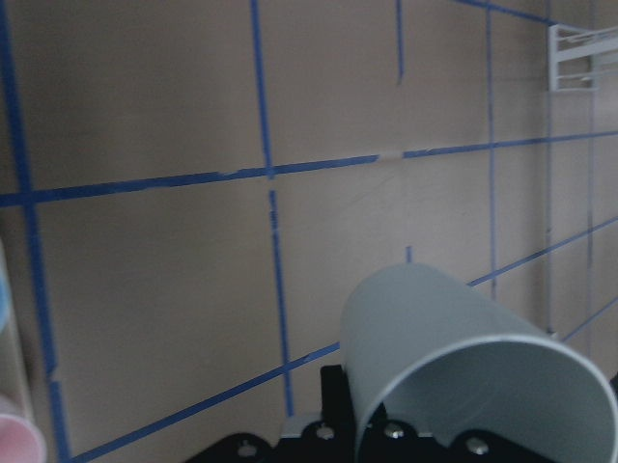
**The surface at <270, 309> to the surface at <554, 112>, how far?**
0.856 m.

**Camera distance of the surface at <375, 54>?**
0.656 m.

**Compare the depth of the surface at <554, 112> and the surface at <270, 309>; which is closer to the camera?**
The surface at <270, 309>.

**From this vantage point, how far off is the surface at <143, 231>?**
0.452 m.

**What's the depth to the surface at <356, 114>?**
0.645 m.

